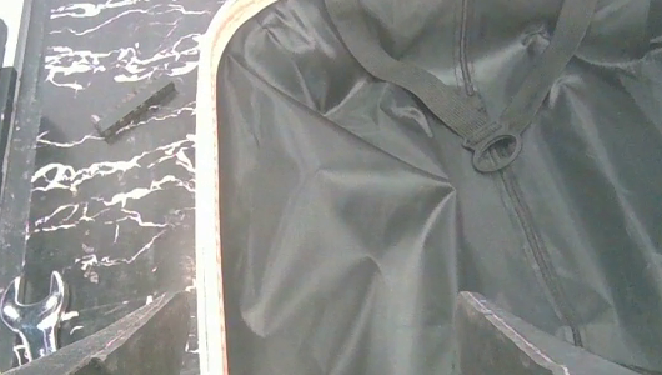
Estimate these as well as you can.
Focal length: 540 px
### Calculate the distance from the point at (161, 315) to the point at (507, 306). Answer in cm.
26.9

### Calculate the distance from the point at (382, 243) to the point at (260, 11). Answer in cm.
18.6

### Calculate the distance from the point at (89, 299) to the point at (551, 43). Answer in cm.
40.3

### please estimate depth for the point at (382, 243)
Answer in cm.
33.5

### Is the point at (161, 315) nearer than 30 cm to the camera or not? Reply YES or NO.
YES.

